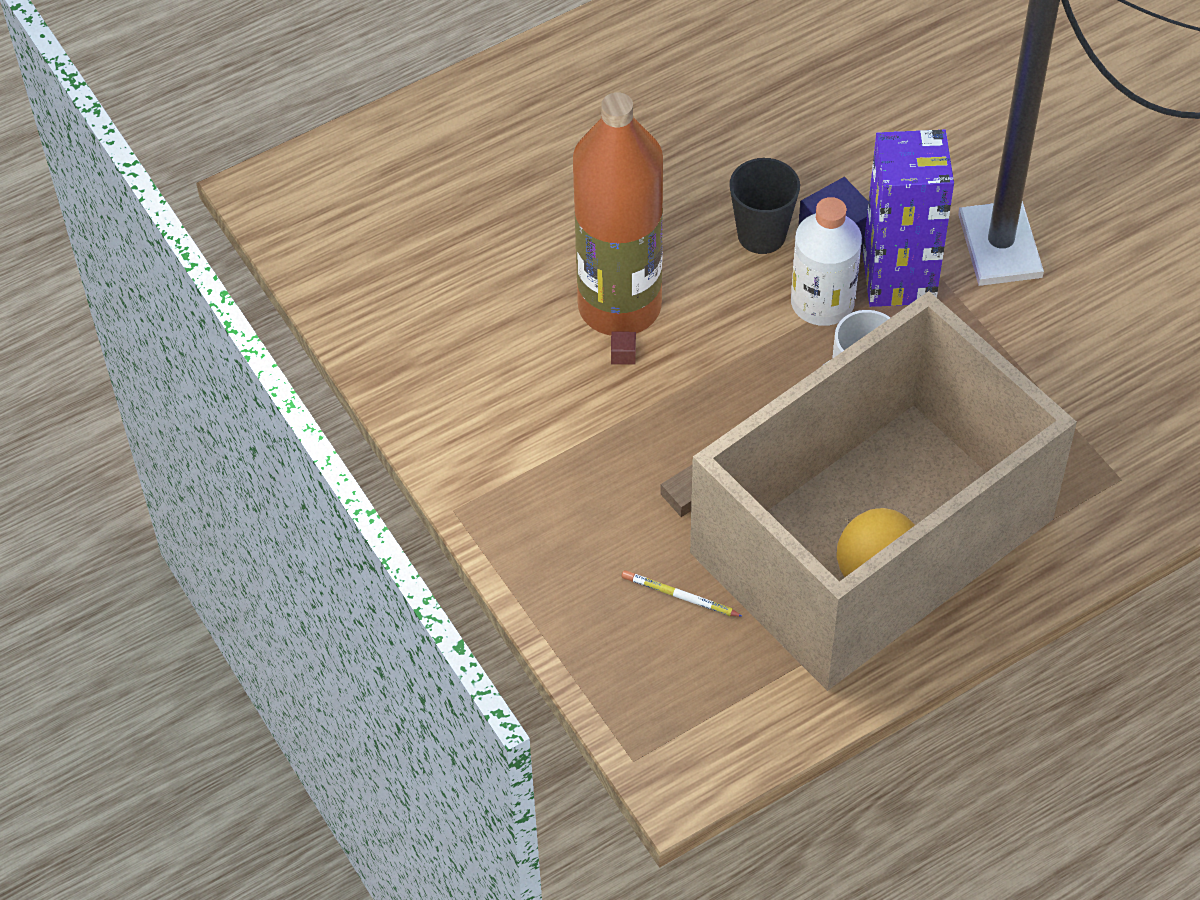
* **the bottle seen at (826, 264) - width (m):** 0.06
